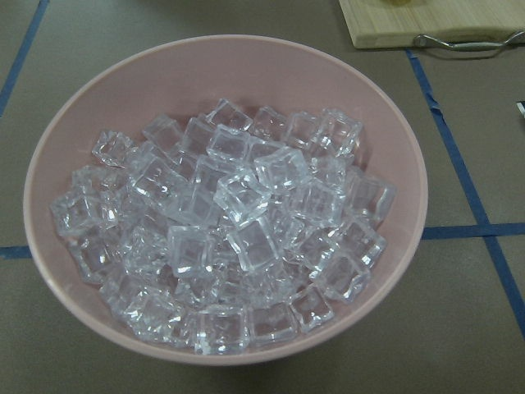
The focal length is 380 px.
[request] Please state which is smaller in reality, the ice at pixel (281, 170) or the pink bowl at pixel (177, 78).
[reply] the ice
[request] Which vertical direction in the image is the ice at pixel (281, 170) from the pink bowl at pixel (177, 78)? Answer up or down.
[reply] down
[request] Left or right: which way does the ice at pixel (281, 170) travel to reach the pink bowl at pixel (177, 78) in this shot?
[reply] left
